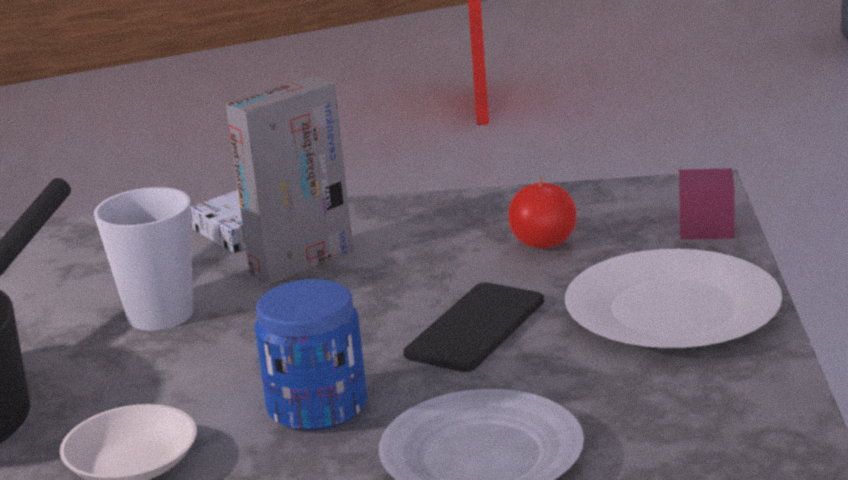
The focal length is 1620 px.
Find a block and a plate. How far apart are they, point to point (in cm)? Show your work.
Block: pixel (706, 203), depth: about 160.4 cm
Plate: pixel (673, 298), depth: about 150.3 cm
Offset in the image plane: about 10.2 cm
Depth offset = 160.4 - 150.3 = 10.1 cm
Total distance = sqrt(offset in the image plane^2 + depth offset^2) = sqrt(10.2^2 + 10.1^2) = 14.4 cm
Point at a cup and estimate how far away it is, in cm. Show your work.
Pixel: (150, 254)
Edges: (141, 188), (147, 329)
Apparent size = sqrt((147 - 141)^2 + (329 - 188)^2) = 141 px
Real size: about 13.6 cm
Distance = focal length * real size / apparent size = 1620 * 13.6 / 141 = 156.3 cm
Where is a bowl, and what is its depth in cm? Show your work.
Pixel: (129, 443)
Edges: (62, 442), (192, 442)
Apparent size = 192 - 62 = 130 px
Real size: about 10.6 cm
Distance = focal length * real size / apparent size = 1620 * 10.6 / 130 = 132.1 cm
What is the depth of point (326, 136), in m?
1.60
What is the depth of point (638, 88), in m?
4.50
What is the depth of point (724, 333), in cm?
141.8
